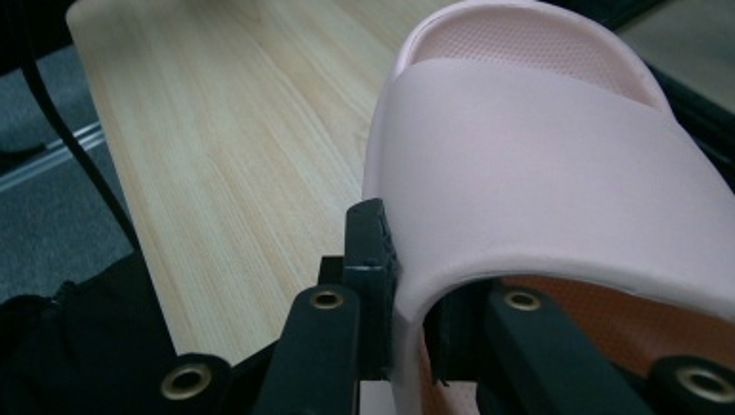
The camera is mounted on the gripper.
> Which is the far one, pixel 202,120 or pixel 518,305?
pixel 202,120
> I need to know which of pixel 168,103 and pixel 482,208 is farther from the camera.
pixel 168,103
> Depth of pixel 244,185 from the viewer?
about 22.5 cm
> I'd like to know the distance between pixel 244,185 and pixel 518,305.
about 18.2 cm
